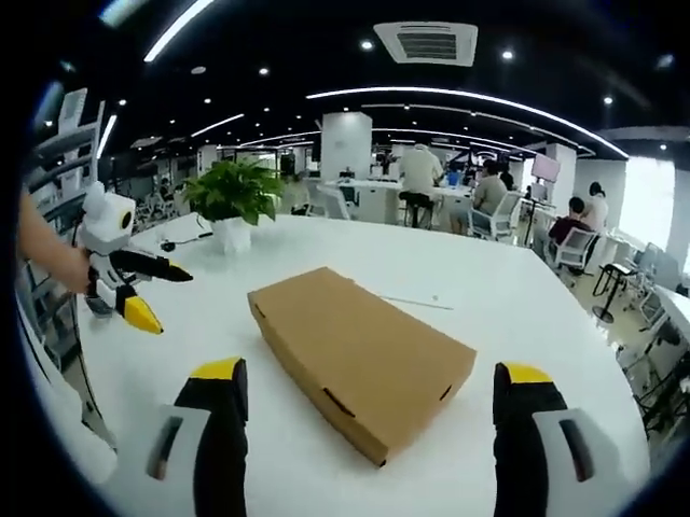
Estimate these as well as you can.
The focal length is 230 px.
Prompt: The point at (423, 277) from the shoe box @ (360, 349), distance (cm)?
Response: 39.9

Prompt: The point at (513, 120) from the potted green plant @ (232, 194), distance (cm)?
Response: 565.3

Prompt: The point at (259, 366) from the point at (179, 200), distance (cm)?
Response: 587.4

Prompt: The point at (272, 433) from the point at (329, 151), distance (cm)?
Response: 572.3

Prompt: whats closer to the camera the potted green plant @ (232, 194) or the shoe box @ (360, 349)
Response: shoe box

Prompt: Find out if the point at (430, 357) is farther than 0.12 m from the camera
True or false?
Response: True

